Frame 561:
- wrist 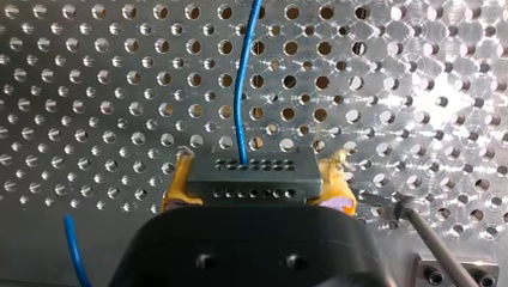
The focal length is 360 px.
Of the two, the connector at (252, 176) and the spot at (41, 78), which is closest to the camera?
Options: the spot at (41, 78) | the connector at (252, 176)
the connector at (252, 176)
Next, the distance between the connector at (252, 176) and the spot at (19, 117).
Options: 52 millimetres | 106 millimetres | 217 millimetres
217 millimetres
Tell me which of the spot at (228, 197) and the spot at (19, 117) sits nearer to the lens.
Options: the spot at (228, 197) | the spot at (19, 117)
the spot at (228, 197)
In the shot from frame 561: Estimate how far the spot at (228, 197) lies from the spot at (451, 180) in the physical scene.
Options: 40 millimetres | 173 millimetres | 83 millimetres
173 millimetres
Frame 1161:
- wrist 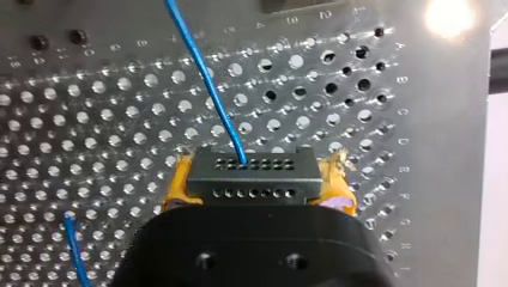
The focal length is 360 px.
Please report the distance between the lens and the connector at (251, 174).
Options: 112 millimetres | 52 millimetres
112 millimetres
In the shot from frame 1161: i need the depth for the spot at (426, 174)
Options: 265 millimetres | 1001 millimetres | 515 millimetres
265 millimetres
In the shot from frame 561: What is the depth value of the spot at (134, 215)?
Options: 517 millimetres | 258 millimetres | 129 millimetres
258 millimetres
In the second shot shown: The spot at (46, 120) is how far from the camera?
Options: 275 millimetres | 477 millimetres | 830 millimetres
275 millimetres
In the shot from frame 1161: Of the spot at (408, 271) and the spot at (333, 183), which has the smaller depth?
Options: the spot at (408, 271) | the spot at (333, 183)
the spot at (333, 183)
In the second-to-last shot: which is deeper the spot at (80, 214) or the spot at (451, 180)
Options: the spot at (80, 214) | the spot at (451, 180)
the spot at (80, 214)
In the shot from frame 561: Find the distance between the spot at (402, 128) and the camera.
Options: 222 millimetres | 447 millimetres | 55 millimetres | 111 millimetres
222 millimetres
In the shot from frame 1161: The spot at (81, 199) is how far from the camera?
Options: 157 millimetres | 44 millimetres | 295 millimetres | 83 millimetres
295 millimetres
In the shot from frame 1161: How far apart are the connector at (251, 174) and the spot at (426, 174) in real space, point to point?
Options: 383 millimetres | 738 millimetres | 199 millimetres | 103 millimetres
199 millimetres
